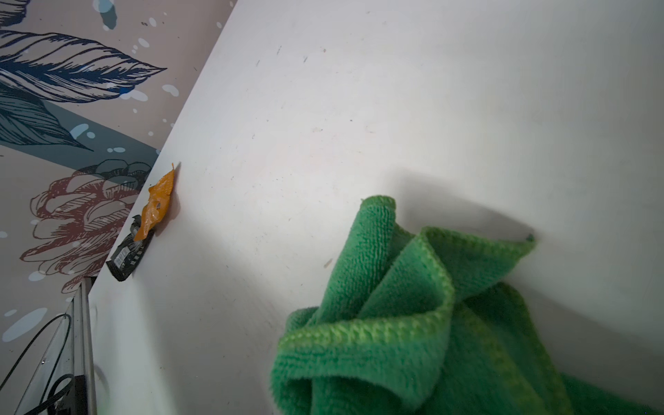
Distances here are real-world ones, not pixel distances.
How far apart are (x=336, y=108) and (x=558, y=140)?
11.2 centimetres

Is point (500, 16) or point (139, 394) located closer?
point (500, 16)

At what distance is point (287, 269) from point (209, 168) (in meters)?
0.170

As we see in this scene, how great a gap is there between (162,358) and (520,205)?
0.289 metres

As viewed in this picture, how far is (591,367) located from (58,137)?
0.663 m

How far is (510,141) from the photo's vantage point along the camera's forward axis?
0.094 meters

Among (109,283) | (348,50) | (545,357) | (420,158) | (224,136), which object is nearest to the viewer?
(545,357)

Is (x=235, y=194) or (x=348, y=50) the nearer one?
(x=348, y=50)

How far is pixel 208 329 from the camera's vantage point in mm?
182

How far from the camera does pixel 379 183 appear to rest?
12.2 centimetres

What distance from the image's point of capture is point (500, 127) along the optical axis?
9.7cm

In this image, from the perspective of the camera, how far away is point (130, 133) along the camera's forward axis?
0.461m

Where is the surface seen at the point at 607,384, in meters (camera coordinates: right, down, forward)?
(0.081, 0.048, 0.068)

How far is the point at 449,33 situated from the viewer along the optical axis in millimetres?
118

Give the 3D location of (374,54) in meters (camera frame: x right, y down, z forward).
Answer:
(0.027, -0.089, 0.145)

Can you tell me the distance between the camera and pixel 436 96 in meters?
0.114

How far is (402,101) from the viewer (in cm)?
12.5

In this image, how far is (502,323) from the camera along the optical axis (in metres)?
0.075

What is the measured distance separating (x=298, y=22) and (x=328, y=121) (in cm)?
13.7

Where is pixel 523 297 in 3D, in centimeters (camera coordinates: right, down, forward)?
(6.7, 2.9, 8.1)

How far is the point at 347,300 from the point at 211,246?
17.7 cm

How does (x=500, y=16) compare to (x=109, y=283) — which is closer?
(x=500, y=16)

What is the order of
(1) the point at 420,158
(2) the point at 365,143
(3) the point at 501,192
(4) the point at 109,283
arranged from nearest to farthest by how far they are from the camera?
(3) the point at 501,192
(1) the point at 420,158
(2) the point at 365,143
(4) the point at 109,283
